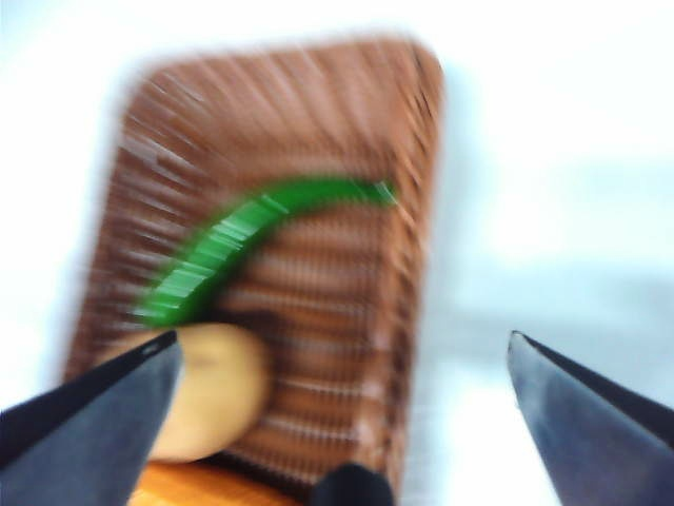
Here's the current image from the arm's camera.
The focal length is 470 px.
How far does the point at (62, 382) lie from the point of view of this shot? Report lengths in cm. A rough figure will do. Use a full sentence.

The point at (62, 382) appears at a camera distance of 25 centimeters.

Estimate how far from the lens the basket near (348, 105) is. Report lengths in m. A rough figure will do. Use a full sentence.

The basket near (348, 105) is at a depth of 0.26 meters.

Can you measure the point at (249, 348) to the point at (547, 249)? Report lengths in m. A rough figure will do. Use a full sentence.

Between the point at (249, 348) and the point at (547, 249), the distance is 0.16 meters.

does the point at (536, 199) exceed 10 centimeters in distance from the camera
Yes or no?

Yes.

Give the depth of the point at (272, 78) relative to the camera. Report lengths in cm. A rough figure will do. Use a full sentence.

In camera coordinates, the point at (272, 78) has a depth of 26 centimeters.

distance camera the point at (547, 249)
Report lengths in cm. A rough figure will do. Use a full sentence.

The point at (547, 249) lies at roughly 24 centimeters from the camera.

